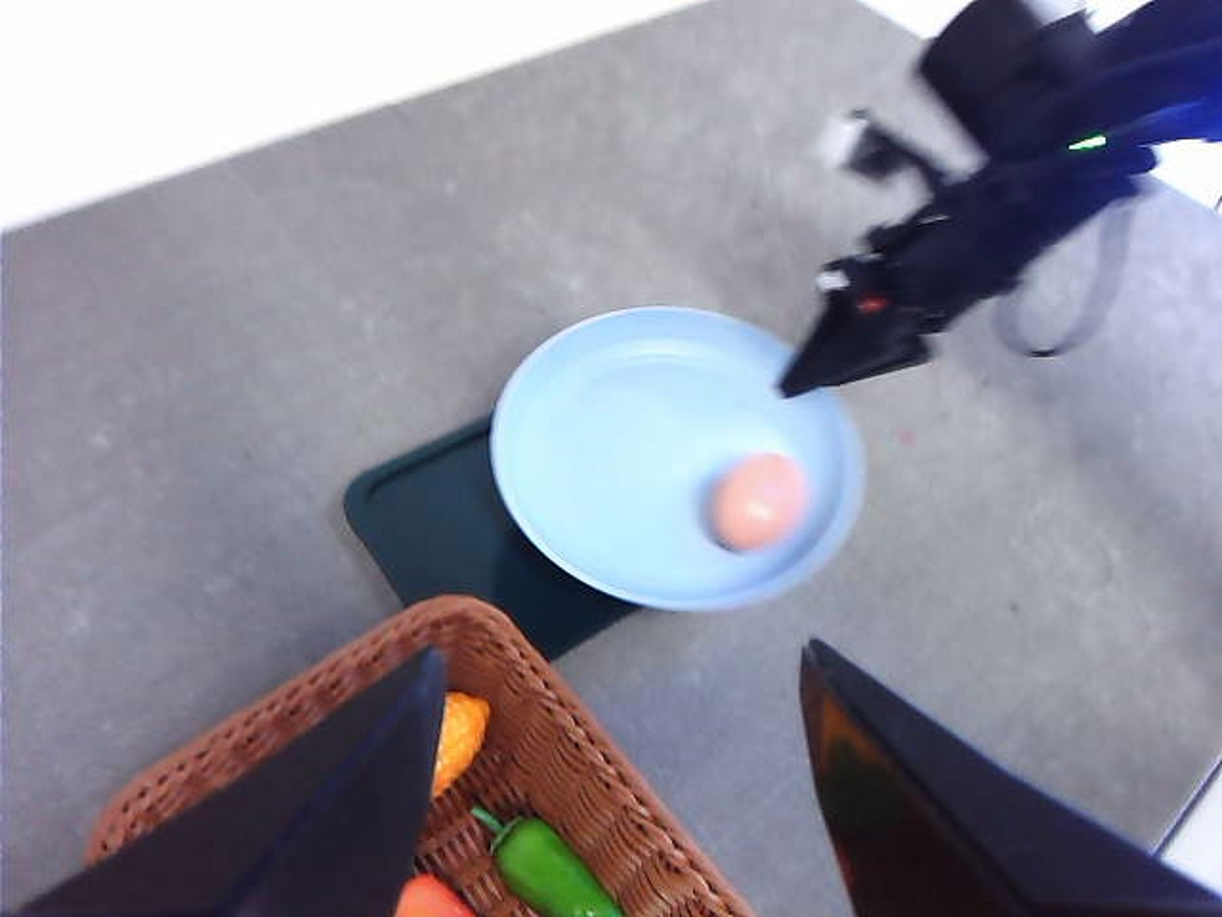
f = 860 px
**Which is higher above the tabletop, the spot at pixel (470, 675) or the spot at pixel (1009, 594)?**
The spot at pixel (470, 675).

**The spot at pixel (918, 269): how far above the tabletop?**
18.0 centimetres.

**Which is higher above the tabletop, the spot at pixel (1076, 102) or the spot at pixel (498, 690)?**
The spot at pixel (1076, 102).

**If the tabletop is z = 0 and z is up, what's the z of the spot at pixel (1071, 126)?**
26.5 centimetres.

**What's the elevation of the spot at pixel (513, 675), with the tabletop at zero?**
5.7 centimetres.

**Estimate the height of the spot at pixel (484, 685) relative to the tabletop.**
3.9 centimetres.

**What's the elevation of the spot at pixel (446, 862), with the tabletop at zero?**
2.0 centimetres.

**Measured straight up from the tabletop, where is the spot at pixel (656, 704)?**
0.0 centimetres.

